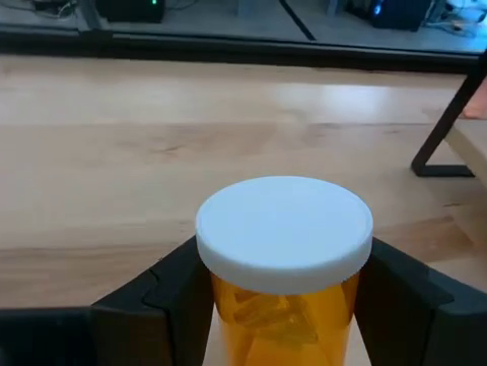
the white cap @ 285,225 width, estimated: 0.043 metres
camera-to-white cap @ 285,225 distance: 0.081 metres
